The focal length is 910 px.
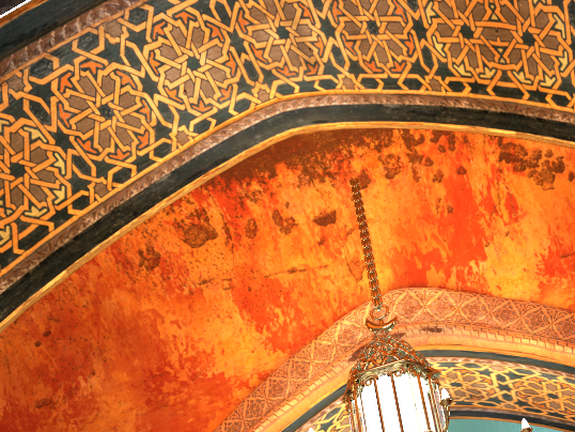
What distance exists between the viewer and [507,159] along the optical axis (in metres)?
5.68

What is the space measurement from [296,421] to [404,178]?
1.68 metres

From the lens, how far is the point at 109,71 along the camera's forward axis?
376 cm

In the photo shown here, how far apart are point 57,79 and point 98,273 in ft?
8.68

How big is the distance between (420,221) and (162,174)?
7.12ft

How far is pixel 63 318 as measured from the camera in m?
6.28

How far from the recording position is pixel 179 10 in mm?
3714

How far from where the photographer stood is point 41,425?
6299 millimetres

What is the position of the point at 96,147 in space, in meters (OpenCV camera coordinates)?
(-0.74, -0.27, 3.94)

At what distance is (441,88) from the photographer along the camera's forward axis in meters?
3.82

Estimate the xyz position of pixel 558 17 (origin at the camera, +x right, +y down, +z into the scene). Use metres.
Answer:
(0.96, -0.72, 3.21)

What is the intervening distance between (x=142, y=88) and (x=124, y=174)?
41 centimetres

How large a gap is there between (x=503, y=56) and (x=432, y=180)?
229 cm

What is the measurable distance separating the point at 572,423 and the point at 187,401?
2.61m

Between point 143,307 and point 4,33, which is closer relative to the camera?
point 4,33

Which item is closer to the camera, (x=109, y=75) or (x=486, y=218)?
(x=109, y=75)

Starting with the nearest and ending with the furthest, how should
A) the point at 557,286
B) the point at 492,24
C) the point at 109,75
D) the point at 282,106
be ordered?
the point at 492,24
the point at 109,75
the point at 282,106
the point at 557,286

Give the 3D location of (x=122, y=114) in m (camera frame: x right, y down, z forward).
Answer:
(-0.64, -0.40, 3.91)

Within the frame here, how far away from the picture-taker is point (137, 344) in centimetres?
621

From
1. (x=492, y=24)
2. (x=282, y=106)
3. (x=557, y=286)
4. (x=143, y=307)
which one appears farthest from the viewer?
(x=143, y=307)

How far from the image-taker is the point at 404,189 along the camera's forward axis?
580 centimetres

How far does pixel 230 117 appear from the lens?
163 inches

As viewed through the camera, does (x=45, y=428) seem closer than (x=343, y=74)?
No
